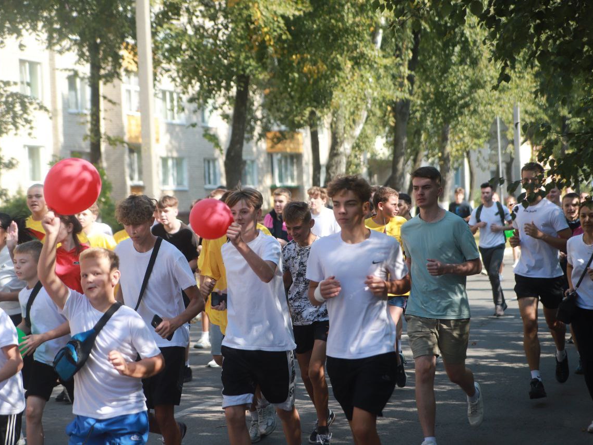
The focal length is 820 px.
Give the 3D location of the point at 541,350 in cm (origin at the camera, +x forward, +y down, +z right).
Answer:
(1050, 164, 312)

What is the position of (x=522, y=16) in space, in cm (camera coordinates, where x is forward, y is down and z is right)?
(628, -157, 172)

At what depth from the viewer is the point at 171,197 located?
9.28 metres

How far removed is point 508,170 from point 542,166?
159ft

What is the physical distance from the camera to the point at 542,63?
6585 mm

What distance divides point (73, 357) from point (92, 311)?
0.34 metres

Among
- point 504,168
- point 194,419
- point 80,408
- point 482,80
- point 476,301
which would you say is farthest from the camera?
point 504,168

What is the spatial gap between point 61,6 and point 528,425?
680 inches

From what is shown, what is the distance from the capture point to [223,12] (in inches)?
795

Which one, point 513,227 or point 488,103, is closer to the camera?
point 513,227

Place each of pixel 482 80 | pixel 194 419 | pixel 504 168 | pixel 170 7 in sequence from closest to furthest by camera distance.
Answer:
pixel 194 419 < pixel 170 7 < pixel 482 80 < pixel 504 168

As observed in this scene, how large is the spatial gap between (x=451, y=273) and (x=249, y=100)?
21.4 m

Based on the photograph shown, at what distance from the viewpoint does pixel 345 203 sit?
503cm

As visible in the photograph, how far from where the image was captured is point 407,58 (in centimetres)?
2606

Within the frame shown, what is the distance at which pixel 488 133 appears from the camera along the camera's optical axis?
36002 millimetres

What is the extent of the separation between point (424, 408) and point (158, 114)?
120 feet

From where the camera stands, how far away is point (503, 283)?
1880cm

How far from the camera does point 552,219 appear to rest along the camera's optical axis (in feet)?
26.4

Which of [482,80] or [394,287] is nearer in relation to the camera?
[394,287]

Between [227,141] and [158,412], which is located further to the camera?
[227,141]

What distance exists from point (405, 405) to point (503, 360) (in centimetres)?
249

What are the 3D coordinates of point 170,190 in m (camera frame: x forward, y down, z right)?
(42.31, -1.64, -6.50)

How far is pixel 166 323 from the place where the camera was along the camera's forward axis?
5194mm
